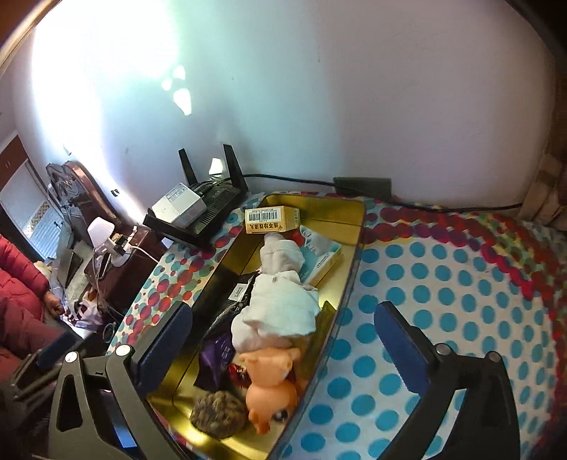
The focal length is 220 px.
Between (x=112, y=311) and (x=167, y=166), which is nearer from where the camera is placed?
(x=167, y=166)

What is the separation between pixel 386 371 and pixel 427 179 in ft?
0.92

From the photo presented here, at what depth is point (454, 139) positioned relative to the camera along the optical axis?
211mm

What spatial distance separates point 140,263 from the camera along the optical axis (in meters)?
0.82

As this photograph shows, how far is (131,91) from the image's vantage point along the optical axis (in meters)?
0.33

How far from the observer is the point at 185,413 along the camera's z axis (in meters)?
0.18

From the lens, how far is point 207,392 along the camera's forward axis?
0.659 ft

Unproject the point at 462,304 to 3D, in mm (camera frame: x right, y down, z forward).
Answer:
(213, 75, 185)

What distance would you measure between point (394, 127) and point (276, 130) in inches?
7.32

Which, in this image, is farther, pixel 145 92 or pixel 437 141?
pixel 145 92

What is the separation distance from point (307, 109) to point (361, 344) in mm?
317

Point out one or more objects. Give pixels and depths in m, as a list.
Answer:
- yellow barcode box (271,219): 0.251 m
- orange pig toy (273,389): 0.147 m
- teal box (324,253): 0.261 m
- black router (202,209): 0.368 m
- black packet (234,301): 0.241 m
- gold tray (354,219): 0.291 m

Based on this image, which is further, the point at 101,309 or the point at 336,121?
the point at 101,309

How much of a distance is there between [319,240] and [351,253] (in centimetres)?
4.7

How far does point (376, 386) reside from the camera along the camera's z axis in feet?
0.55

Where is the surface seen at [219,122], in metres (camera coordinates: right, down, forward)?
(-0.116, -0.217, 0.347)

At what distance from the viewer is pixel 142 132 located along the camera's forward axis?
16.64 inches

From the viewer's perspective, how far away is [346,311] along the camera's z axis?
232mm
